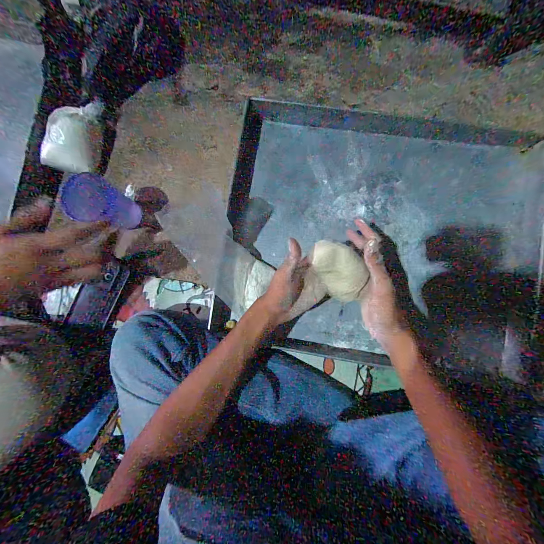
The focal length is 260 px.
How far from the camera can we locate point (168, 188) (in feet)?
1.621

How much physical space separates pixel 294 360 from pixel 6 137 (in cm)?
62.4

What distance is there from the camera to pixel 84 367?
1.415ft

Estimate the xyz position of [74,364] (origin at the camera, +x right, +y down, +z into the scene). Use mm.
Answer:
(-319, 149, 416)

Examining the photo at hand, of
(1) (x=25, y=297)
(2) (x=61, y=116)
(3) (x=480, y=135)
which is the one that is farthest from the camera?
(2) (x=61, y=116)

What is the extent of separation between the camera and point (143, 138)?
1.631 feet

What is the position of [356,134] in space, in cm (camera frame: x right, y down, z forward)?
(15.6, -25.4, 47.5)

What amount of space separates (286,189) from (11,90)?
0.503 m

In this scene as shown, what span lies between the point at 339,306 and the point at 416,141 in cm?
31.8

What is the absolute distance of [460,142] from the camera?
419 mm

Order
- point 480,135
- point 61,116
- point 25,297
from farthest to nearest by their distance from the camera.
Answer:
point 61,116 → point 480,135 → point 25,297

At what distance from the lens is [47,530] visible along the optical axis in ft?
1.079

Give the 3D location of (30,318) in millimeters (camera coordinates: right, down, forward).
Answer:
(-319, 61, 341)

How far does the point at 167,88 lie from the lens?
468mm

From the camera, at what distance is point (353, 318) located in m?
0.461

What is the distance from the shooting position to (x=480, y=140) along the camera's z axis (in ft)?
1.331

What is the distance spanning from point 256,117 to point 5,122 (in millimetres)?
423

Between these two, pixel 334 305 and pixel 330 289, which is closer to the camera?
pixel 330 289

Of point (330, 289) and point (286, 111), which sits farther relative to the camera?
point (286, 111)

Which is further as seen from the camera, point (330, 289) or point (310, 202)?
point (310, 202)

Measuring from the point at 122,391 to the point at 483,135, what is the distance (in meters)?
0.662

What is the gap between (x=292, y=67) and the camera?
0.468 meters

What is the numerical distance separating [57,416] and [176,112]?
0.550 m
